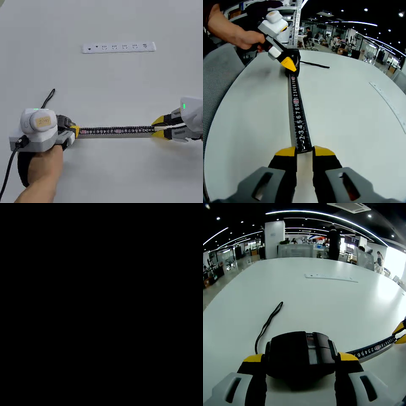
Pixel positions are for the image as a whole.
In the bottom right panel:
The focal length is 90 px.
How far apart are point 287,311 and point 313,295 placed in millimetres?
101

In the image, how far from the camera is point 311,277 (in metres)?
0.401

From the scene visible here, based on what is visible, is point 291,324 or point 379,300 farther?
point 379,300

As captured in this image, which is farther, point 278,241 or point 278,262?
point 278,241

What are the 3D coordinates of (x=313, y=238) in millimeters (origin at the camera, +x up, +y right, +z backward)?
(4524, 601, -4922)

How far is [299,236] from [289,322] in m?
6.747

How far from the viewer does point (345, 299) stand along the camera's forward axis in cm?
27.6

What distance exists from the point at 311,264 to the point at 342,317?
1.604ft

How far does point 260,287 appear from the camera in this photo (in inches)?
12.15

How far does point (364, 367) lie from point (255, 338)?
8.81 inches

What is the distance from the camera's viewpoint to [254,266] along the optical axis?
1.886ft

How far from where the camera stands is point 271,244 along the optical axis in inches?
158.42

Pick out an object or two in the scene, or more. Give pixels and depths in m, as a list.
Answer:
- tape measure (296, 355): 0.063 m

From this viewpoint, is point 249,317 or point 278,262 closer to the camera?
point 249,317

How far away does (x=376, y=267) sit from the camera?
2.719 m

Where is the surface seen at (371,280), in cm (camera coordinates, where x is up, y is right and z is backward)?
(19.4, 50.2, -52.5)

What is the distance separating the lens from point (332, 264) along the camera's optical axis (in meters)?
0.695

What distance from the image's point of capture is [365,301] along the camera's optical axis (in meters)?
0.283
